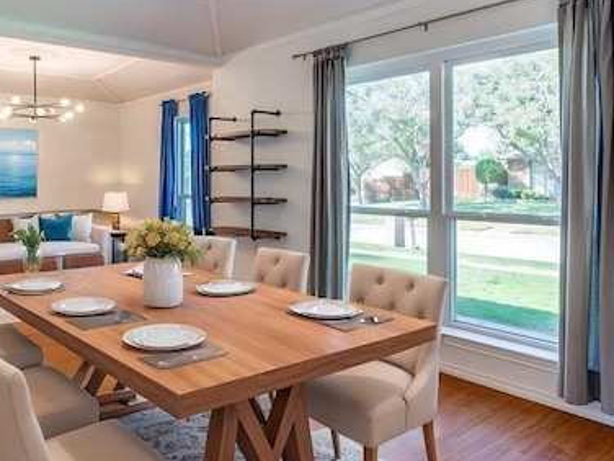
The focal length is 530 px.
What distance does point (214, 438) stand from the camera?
67.8 inches

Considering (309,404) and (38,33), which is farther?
(38,33)

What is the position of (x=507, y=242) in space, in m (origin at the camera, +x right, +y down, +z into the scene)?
(1.29, 0.07, 3.79)

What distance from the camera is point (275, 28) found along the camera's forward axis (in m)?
4.65

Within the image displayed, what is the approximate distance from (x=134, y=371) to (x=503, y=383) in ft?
9.19

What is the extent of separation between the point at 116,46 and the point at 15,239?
3496 millimetres

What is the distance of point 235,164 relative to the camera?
543cm

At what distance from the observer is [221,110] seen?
5513mm

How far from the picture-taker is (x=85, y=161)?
777 centimetres

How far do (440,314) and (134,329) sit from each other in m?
1.28

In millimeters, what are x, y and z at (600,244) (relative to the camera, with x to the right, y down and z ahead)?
(1529, 59, 3132)

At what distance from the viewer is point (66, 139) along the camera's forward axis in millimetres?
7502

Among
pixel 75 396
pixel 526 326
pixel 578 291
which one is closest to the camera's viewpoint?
pixel 75 396

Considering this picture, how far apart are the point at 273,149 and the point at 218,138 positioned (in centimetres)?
69

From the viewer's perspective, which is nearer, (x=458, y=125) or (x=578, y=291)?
(x=578, y=291)

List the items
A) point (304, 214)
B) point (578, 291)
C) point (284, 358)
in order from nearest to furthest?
1. point (284, 358)
2. point (578, 291)
3. point (304, 214)

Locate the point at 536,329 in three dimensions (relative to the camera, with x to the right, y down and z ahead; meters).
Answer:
(1.43, 0.61, 3.74)

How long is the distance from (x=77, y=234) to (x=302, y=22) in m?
4.48

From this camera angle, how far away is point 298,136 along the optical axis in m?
4.78

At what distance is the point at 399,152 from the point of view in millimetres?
4301

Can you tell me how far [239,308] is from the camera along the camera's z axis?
2.31 m

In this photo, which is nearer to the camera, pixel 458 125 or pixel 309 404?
pixel 309 404

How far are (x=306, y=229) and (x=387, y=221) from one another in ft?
2.49
